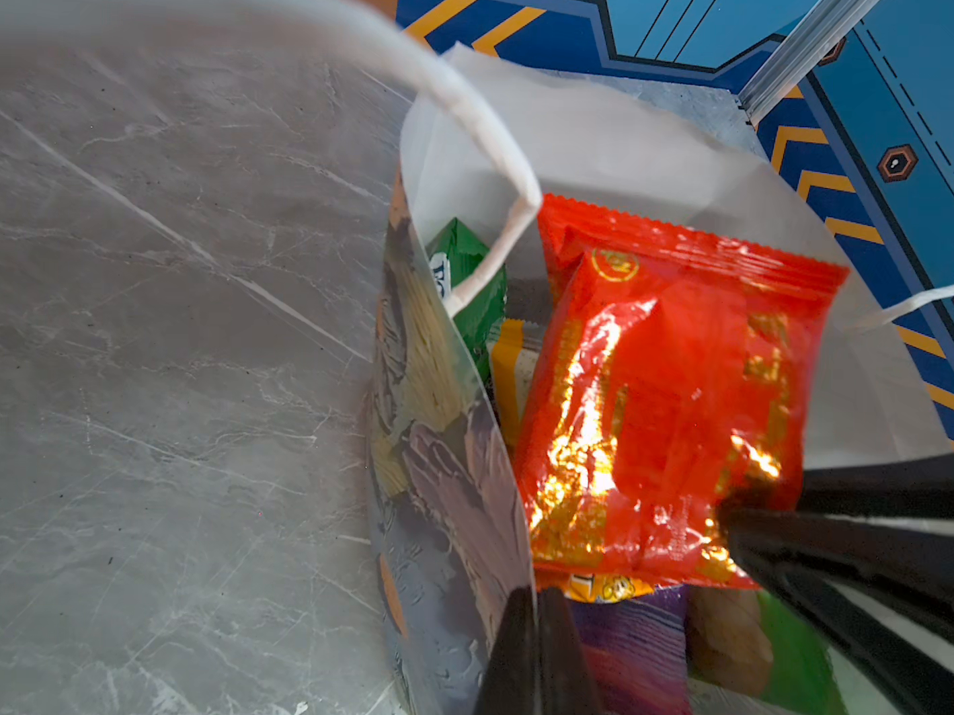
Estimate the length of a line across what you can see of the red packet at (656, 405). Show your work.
Physical size ≈ 7.0 cm
Endpoints: (534, 379), (802, 438)
Size in pixels = √((802 - 534)² + (438 - 379)²) = 274 px
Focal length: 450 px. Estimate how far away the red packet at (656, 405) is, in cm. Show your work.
Depth = focal length · physical size / size in pixels = 450 · 7.0 / 274 = 11.5 cm
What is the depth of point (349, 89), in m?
0.436
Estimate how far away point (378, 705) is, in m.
0.287
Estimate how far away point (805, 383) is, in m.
0.117
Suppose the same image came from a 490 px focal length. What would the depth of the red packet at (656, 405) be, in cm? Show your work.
Depth = focal length · physical size / size in pixels = 490 · 7.0 / 274 = 12.5 cm
